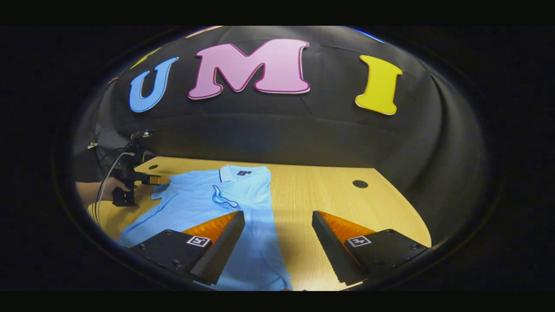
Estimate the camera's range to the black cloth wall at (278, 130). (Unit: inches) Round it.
16 in
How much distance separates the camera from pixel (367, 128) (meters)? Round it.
0.37 m
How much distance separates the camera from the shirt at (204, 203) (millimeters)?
288 mm
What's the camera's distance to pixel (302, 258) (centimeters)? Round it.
18 cm
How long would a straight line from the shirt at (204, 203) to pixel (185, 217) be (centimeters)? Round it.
7 cm
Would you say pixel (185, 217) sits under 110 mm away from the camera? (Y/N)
N
